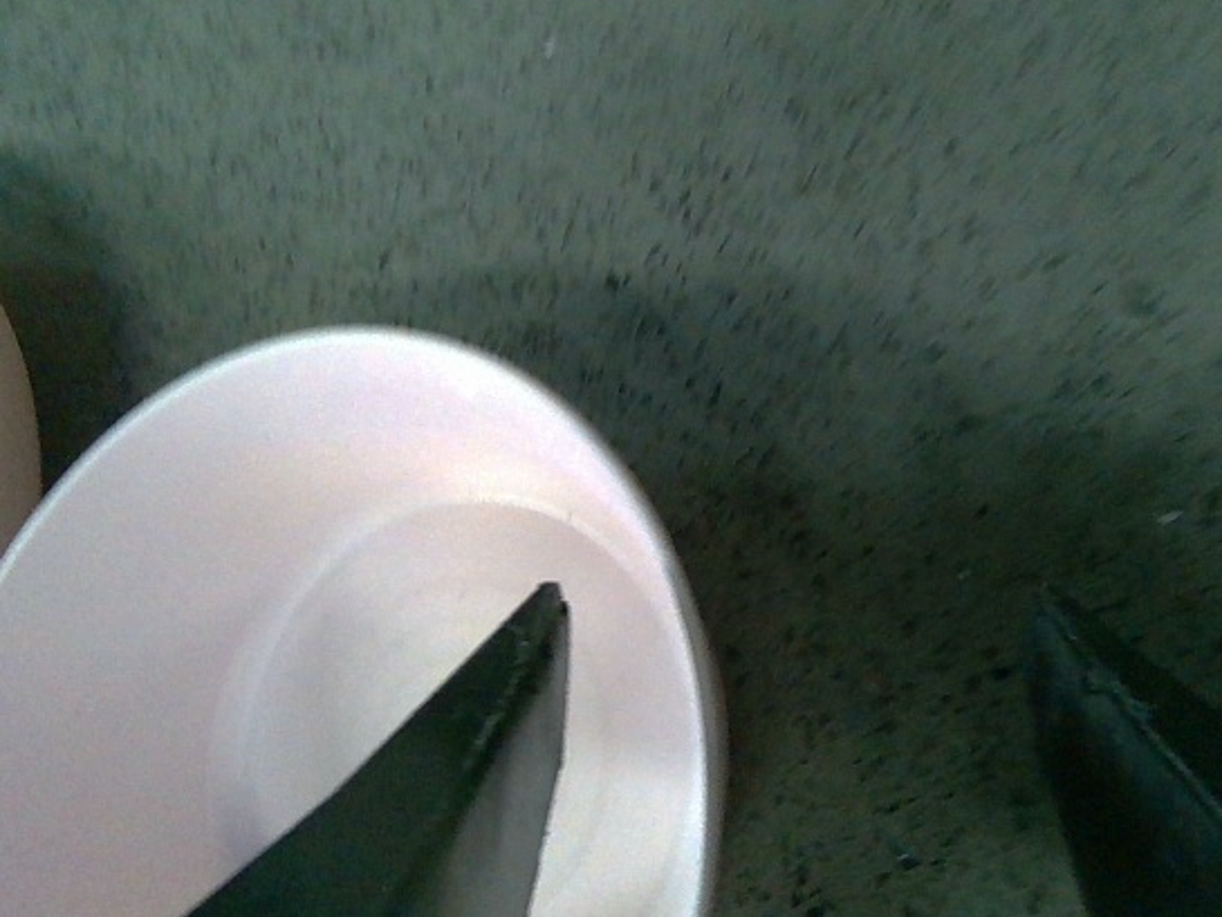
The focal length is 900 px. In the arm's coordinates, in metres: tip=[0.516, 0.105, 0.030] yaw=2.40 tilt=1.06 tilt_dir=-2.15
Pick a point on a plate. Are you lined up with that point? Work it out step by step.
Plate: pixel (281, 552)
Going straight down, the gripper lands at: (845, 685)
Gap right in the picture ≈ -0.094 m
Gap up in the picture ≈ 0.023 m
Picture right, in the arm's axes = (cos(yaw), sin(yaw)) = (cos(2.40), sin(2.40)) = (-0.737, 0.675)
Picture up, in the arm's axes = (-sin(yaw), cos(yaw)) = (-0.675, -0.737)
Move = gap right · picture right + gap up · picture up = -0.094 · (-0.737, 0.675) + 0.023 · (-0.675, -0.737) = (0.054, -0.080) m
Target = tip + move = (0.516, 0.105) + (0.054, -0.080) = (0.570, 0.025) m
Length of the move = √(0.054² + (-0.080)²) = 0.097 m
Lined up (within 0.02 m)? 0.097 ≥ 0.02, so no
